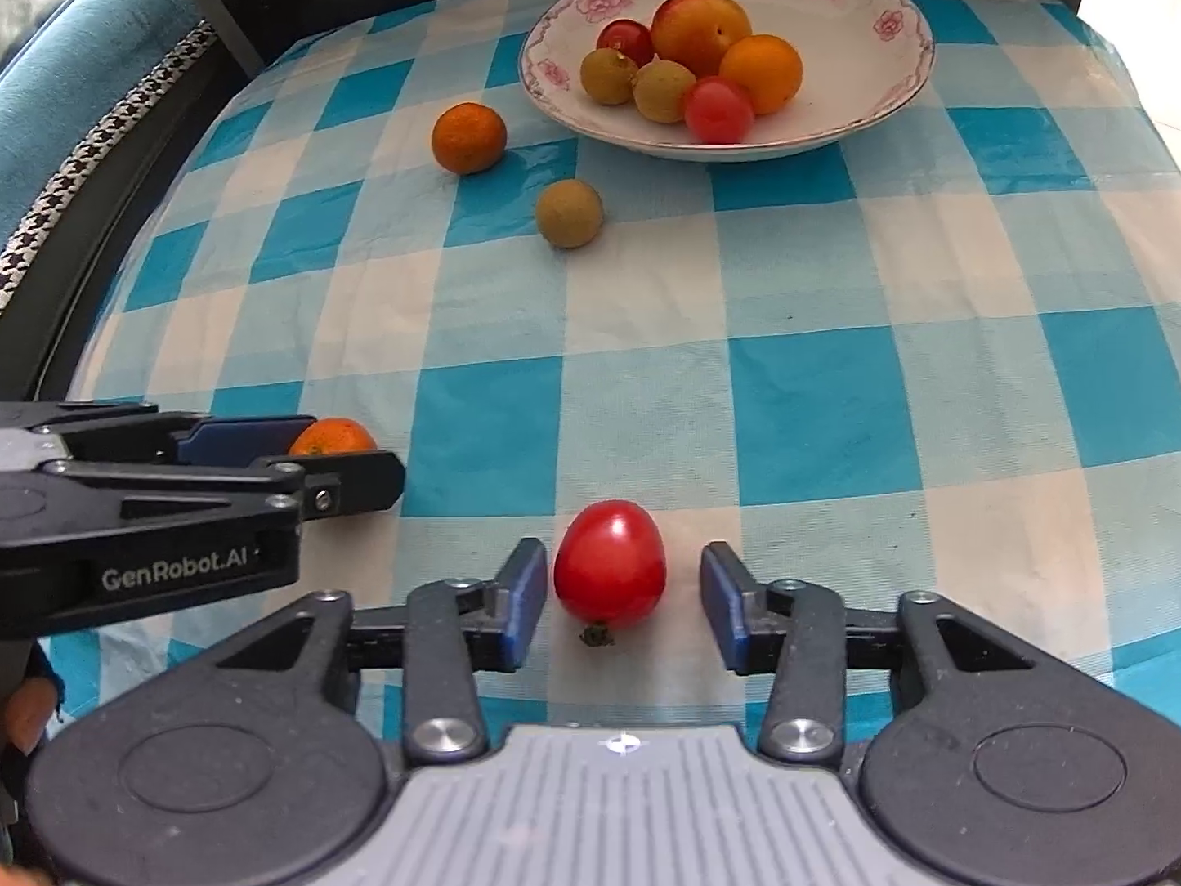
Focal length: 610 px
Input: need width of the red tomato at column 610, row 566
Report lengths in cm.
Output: around 2.8 cm
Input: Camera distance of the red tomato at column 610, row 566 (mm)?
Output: around 132 mm
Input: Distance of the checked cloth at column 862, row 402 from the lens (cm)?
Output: around 17.8 cm
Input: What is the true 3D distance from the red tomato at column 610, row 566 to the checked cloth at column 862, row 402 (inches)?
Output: around 3.8 in
